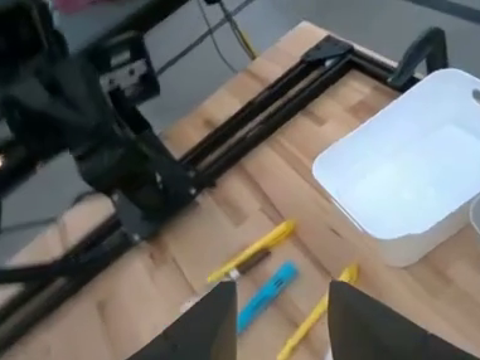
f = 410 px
1. The yellow marker @ (310,320) is the target. Which way does the white bin @ (403,171) have to move in the image to reach it, right or left?
left
2. To head to the yellow marker @ (310,320), should the white bin @ (403,171) move down or up in the image?
down
3. do the fingertips overshoot the yellow marker @ (310,320) when the gripper goes 70 centimeters forward?
Yes.
